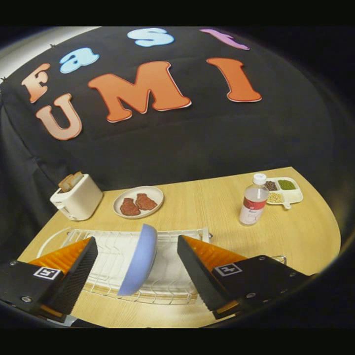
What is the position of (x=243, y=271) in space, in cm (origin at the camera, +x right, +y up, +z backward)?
(4.3, -5.9, -7.2)

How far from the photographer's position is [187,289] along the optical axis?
28.0 cm

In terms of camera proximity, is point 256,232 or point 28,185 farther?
point 28,185

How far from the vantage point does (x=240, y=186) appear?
0.582 metres

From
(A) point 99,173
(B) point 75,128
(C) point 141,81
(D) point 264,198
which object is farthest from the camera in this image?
(A) point 99,173

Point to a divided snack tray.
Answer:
[284, 190]

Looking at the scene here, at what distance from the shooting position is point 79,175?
1.828 ft

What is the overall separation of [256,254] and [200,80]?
63.4 centimetres

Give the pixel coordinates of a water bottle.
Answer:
(254, 199)

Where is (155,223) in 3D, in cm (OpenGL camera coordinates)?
(-6.6, -16.5, -49.0)

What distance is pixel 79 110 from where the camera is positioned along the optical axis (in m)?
0.544

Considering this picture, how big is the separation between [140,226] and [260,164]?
58.5cm

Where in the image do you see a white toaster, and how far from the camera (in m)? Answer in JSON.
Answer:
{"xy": [76, 198], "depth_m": 0.490}

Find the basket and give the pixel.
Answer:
(278, 257)

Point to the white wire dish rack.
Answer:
[112,246]

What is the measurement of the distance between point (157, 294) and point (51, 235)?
508 millimetres

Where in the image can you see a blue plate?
(138, 261)

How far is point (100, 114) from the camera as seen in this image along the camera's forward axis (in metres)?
0.561

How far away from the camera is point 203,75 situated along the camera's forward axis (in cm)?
46.6

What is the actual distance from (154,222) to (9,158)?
37.35 inches

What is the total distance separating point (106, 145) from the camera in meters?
0.652

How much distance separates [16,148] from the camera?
58.7cm

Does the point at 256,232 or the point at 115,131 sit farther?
the point at 115,131
